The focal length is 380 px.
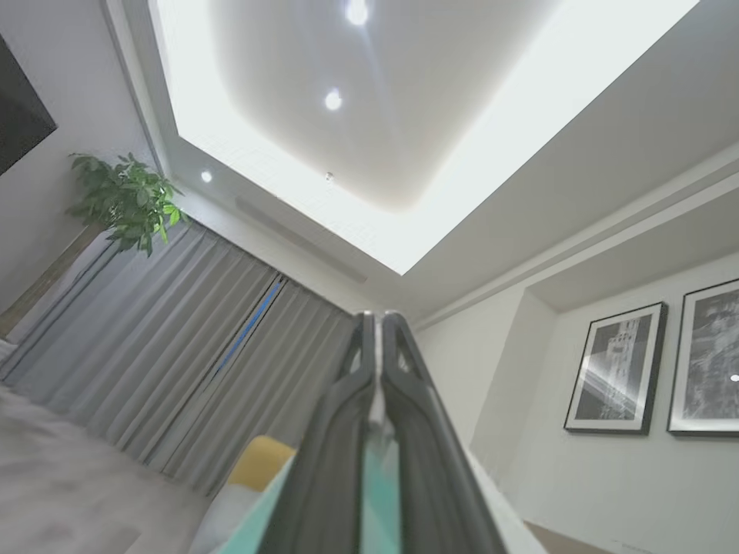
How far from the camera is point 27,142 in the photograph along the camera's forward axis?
208.4cm

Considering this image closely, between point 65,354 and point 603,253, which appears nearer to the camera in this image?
point 603,253

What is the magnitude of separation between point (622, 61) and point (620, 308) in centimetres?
114.3

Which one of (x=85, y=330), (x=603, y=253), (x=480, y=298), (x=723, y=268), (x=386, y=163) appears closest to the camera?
(x=723, y=268)

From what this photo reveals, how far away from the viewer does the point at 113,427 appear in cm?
300.5

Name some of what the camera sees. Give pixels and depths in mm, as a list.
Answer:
- ceiling (376, 115): 2257 mm

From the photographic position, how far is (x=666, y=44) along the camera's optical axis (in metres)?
1.34

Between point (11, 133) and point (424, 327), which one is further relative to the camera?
point (424, 327)

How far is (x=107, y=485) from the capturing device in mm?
2134

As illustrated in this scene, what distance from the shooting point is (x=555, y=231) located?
2.22m

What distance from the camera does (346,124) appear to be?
7.918ft

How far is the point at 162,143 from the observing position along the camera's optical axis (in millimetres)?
3455

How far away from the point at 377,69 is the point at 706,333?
75.31 inches

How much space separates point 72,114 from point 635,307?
3466mm

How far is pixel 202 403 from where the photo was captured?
10.705 feet

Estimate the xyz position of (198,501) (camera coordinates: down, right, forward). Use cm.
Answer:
(170.2, -130.0, 275.2)

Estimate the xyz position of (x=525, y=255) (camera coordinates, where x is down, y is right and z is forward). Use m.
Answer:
(-0.145, 1.029, 2.479)

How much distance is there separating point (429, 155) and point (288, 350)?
2289 mm
